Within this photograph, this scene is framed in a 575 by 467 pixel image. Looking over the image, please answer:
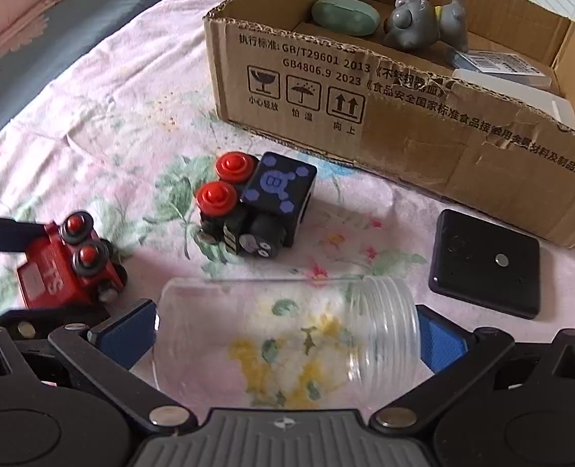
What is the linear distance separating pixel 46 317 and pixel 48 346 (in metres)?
0.065

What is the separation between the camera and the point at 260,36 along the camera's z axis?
0.586ft

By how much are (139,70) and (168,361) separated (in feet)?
0.792

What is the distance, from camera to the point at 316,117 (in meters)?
0.207

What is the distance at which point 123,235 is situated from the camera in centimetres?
19.7

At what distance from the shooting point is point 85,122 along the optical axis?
24.4cm

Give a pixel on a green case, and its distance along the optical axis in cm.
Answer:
[344, 14], 27.7 cm

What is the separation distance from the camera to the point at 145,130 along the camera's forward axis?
0.239m

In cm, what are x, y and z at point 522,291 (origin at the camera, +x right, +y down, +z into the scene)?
(12.6, 3.2, 17.8)

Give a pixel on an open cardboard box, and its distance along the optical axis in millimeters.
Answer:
[401, 130], 189 millimeters

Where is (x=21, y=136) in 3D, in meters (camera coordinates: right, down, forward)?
(-0.205, -0.073, 0.239)

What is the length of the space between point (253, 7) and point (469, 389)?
24.2 cm

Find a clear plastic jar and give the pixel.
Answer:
[277, 327]

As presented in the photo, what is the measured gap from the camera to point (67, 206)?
0.206 m

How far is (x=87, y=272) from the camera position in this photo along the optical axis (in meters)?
0.151

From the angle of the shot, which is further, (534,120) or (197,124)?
(197,124)

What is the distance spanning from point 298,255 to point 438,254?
7.3cm

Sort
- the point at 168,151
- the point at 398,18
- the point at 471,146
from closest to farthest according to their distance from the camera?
1. the point at 471,146
2. the point at 168,151
3. the point at 398,18

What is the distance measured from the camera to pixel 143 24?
1.071 ft

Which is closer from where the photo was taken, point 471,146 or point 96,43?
point 471,146

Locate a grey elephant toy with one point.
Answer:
[416, 25]
